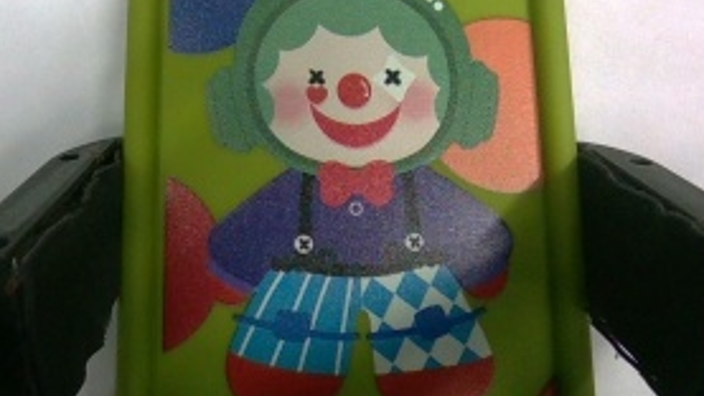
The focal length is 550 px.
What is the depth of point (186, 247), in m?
0.078
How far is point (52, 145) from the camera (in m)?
0.102
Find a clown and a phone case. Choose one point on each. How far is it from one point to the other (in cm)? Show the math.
Clown: at (352, 90), depth: about 8.1 cm
Phone case: at (352, 318), depth: about 7.6 cm
Difference in the image plane: about 3.2 cm
Depth difference = 8.1 - 7.6 = 0.5 cm
Straight-line distance = sqrt(difference in the image plane^2 + depth difference^2) = sqrt(3.2^2 + 0.5^2) = 3.2 cm
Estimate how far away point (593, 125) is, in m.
0.102
